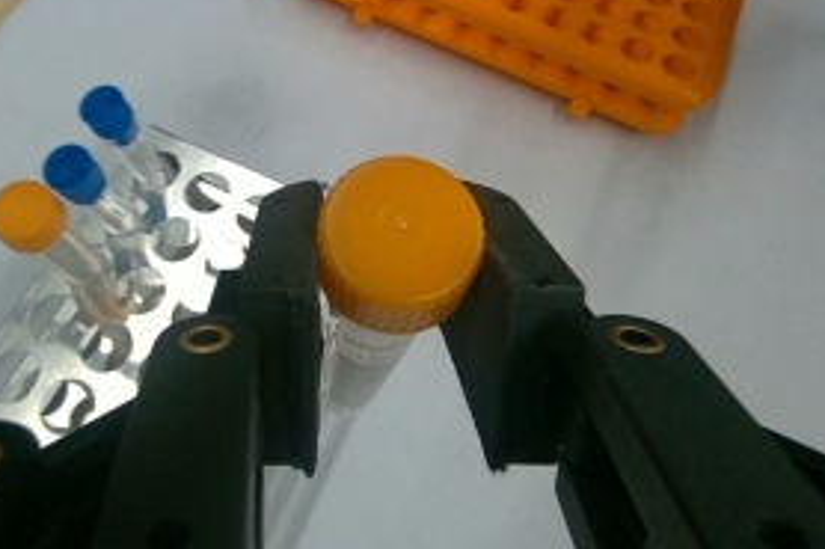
**which direction does the orange-capped tube @ (28, 221) need to be dragged to reach the orange cap @ (399, 235), right or left?**
right

**The orange cap @ (399, 235) is the target. Does the orange-capped tube @ (28, 221) need to go farther from the camera or closer to it to reach it? Answer with one word.**
closer

**Does the orange cap @ (399, 235) have a width below 0.4 inches?**
no

